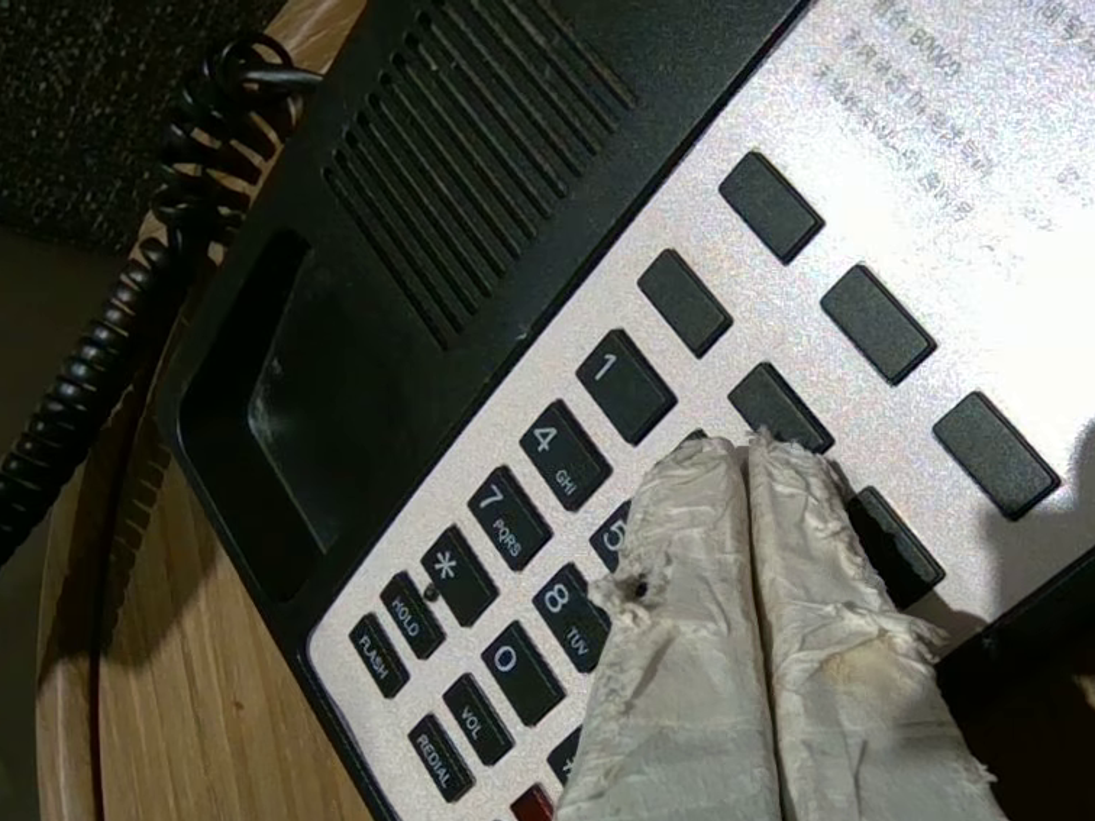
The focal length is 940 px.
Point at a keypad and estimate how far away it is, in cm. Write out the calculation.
Pixel: (504, 511)
Opposite edges: (484, 484), (533, 555)
Size in the image = sqrt((533 - 484)**2 + (555 - 484)**2) = 86 px
Real size ~ 1.4 cm
Distance from the camera = focal length * real size / size in the image = 940 * 1.4 / 86 = 15.3 cm
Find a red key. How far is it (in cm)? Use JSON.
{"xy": [530, 805], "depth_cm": 15.1}
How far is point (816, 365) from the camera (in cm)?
12.2
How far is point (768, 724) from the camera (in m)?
0.08
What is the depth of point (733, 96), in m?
0.13
